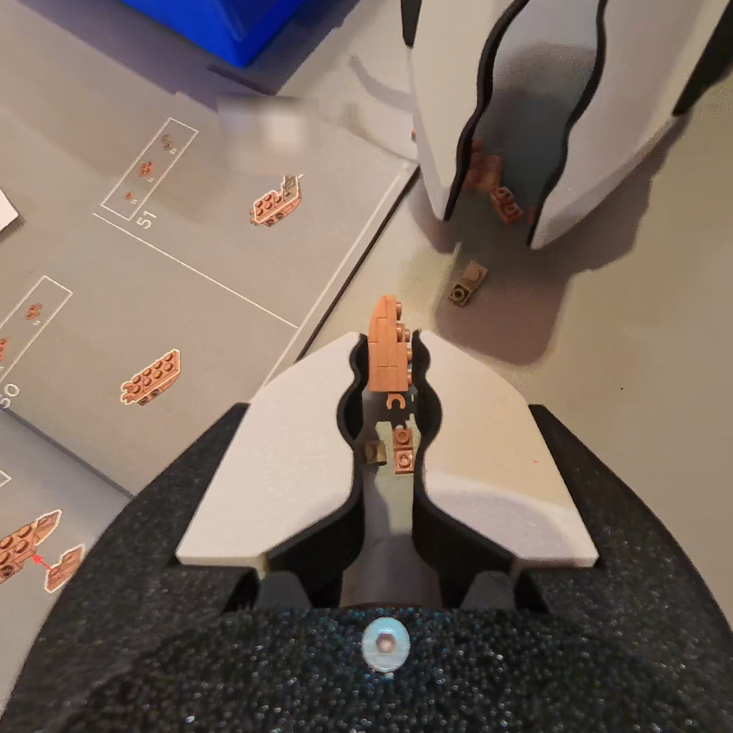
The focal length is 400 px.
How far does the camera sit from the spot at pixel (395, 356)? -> approx. 13.1 centimeters
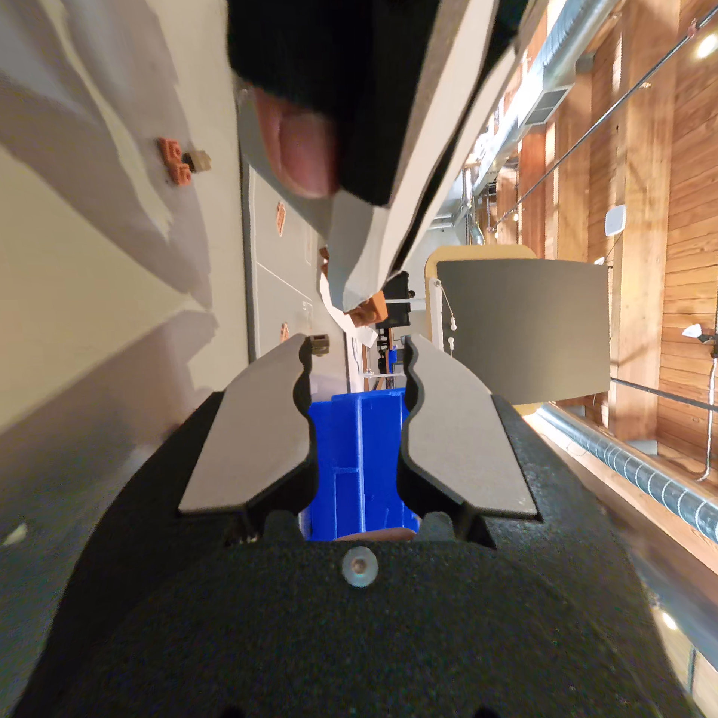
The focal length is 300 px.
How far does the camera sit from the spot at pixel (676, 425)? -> approx. 290.4 centimeters
